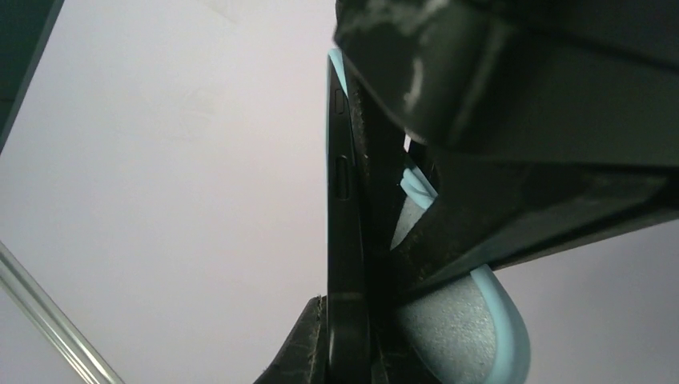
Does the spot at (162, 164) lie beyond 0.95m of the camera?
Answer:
no
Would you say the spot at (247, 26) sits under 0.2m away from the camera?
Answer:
no
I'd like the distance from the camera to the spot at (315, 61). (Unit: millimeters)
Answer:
about 423mm
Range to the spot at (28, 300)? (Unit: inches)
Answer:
about 24.2in
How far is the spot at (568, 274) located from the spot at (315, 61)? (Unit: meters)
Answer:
about 0.370m
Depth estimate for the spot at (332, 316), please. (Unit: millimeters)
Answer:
about 72mm
